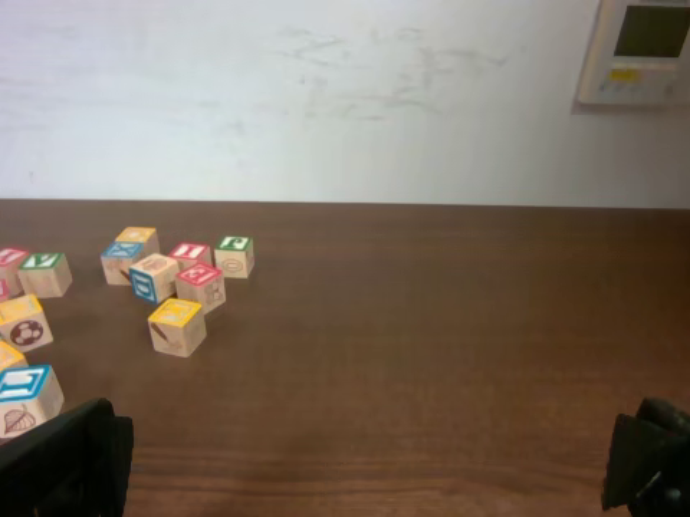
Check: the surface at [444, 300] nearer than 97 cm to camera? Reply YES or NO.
YES

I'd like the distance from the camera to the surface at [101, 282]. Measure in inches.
Its depth is about 17.6 in.

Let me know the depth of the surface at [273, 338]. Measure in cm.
Looks like 38.4 cm.

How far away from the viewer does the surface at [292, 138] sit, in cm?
Somewhere near 59.2 cm.

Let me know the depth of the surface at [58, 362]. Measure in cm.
Roughly 35.0 cm.

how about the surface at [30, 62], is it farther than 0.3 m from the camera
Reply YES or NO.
YES

